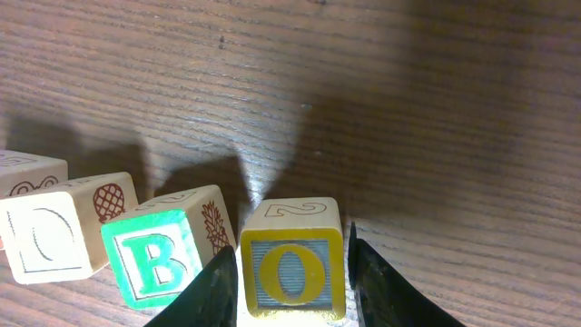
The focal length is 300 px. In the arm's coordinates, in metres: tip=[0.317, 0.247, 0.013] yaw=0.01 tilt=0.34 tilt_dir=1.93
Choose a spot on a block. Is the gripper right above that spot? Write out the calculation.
Block: at (166, 237)
Going straight down, the gripper lands at: (286, 270)
Gap right in the image ≈ -0.036 m
Gap up in the image ≈ 0.012 m
Image right, in the arm's axes = (cos(yaw), sin(yaw)) = (cos(0.01), sin(0.01)) = (1.000, 0.010)
Image up, in the arm's axes = (-sin(yaw), cos(yaw)) = (-0.010, 1.000)
Move = gap right · image right + gap up · image up = -0.036 · (1.000, 0.010) + 0.012 · (-0.010, 1.000) = (-0.036, 0.012) m
New position = tip + move = (0.317, 0.247) + (-0.036, 0.012) = (0.281, 0.259) m
Length of the move = √((-0.036)² + 0.012²) = 0.038 m
Lined up (within 0.02 m)? 0.038 ≥ 0.02, so no
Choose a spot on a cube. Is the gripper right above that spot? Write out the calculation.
Cube: at (291, 237)
Going straight down, the gripper lands at: (286, 270)
Gap right in the image ≈ 0.002 m
Gap up in the image ≈ 0.015 m
Image right, in the arm's axes = (cos(yaw), sin(yaw)) = (cos(0.01), sin(0.01)) = (1.000, 0.010)
Image up, in the arm's axes = (-sin(yaw), cos(yaw)) = (-0.010, 1.000)
Move = gap right · image right + gap up · image up = 0.002 · (1.000, 0.010) + 0.015 · (-0.010, 1.000) = (0.002, 0.015) m
New position = tip + move = (0.317, 0.247) + (0.002, 0.015) = (0.319, 0.262) m
Length of the move = √(0.002² + 0.015²) = 0.015 m
Lined up (within 0.02 m)? 0.015 < 0.02, so yes
